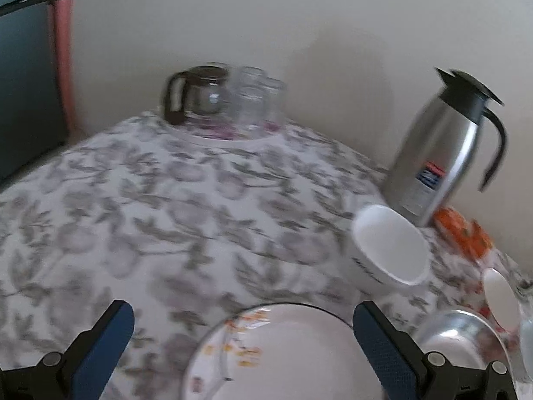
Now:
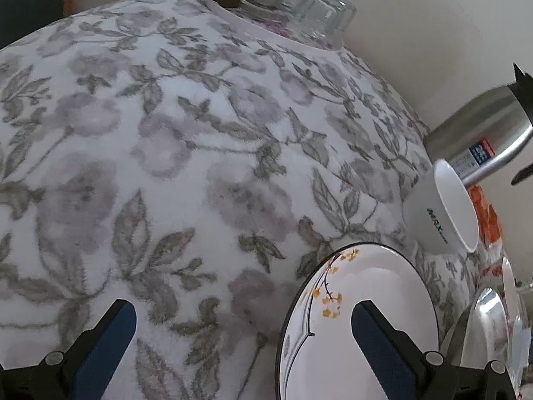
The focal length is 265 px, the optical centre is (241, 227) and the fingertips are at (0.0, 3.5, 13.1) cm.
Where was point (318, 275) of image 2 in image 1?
[222, 335]
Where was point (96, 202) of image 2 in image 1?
[82, 296]
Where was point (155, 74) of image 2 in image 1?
[117, 203]
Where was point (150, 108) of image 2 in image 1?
[114, 230]
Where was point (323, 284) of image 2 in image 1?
[233, 341]
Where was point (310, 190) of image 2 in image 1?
[232, 271]
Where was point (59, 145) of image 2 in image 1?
[60, 260]
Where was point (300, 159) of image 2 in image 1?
[224, 248]
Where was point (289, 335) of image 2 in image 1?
[203, 380]
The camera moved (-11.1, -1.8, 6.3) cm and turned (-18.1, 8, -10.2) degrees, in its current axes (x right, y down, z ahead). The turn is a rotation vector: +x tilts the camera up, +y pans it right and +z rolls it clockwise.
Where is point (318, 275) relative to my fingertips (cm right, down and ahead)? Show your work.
Same point in image 1: (222, 335)
Lens distortion: small
Without the rotation = (222, 335) rotated by (18.1, -8, 10.2) degrees = (176, 240)
Shift in x = 176 − 318 = -142 px
Pixels from centre = 176 − 241 = -65 px
Depth = (focal length × move right − pixels from centre × move ahead) ÷ shift = (265 × (-11.1) − (-65) × 6.3) ÷ (-142) = (-2941.5 − (-409.5)) ÷ (-142) = -2532 ÷ (-142) = 17.8 cm
Right of the camera ≈ 5.4 cm
Down from the camera ≈ 3.4 cm
Offset = (right, down, depth) − fingertips = (5.4, 3.4, 17.8) − (0.0, 3.5, 13.1) = (5.4, -0.1, 4.7) cm
Between the fingers? no
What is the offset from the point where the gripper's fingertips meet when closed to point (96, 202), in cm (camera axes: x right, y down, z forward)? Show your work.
Same point in image 1: (82, 296)
Lens distortion: too large to triangulate
Depth by eye ≈ 15.9 cm
Right of the camera ≈ -9.8 cm
Down from the camera ≈ -1.7 cm
Offset = (right, down, depth) − fingertips = (-9.8, -1.7, 15.9) − (0.0, 3.5, 13.1) = (-9.8, -5.2, 2.8) cm
Between the fingers? no
